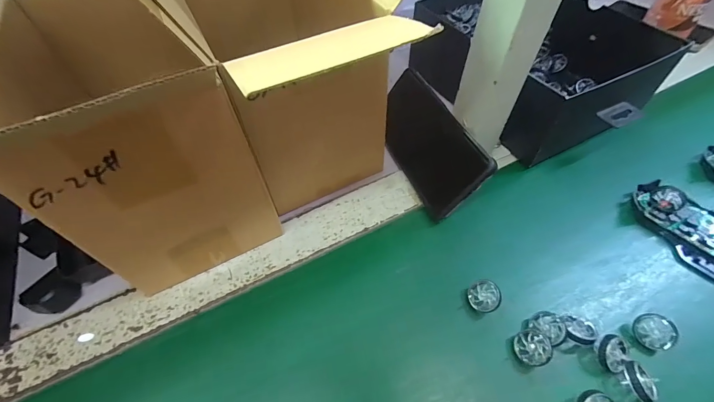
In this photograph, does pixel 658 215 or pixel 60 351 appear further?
pixel 658 215

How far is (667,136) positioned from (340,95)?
0.40m

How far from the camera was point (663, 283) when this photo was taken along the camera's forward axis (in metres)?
0.29

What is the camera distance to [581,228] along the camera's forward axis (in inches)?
13.46

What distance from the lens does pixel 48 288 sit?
27.3cm

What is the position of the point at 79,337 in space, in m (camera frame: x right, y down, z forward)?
(-0.223, 0.110, 0.267)

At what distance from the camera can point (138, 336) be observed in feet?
0.88

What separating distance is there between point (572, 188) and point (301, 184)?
0.29m

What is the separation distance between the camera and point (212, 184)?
231 millimetres

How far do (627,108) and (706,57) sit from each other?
0.29 m

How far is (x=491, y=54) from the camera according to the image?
25.7 cm

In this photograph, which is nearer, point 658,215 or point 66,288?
point 66,288

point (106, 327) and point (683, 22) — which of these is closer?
point (106, 327)

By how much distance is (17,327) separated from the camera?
27.3 centimetres

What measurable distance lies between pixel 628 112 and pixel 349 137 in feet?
0.96

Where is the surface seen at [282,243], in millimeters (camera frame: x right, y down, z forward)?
(-71, 41, 316)

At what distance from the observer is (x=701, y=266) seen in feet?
0.96

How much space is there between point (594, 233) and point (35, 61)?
0.52m

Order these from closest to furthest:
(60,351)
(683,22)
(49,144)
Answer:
1. (49,144)
2. (60,351)
3. (683,22)

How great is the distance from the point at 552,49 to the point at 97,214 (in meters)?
0.55

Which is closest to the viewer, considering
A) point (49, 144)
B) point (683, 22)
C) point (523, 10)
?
point (49, 144)

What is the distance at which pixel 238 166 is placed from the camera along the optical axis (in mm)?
229

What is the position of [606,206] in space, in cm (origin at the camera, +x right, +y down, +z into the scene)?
(25.9, 0.6, 34.3)
